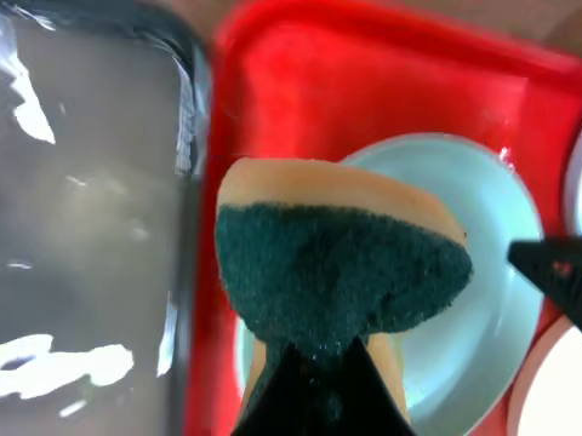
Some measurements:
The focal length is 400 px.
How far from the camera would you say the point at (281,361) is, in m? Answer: 0.079 m
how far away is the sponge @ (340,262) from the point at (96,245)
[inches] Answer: 6.0 in
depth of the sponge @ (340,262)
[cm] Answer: 8.8 cm
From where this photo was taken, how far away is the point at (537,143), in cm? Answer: 23.9 cm
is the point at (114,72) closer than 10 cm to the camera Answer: no
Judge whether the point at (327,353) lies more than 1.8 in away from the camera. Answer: yes
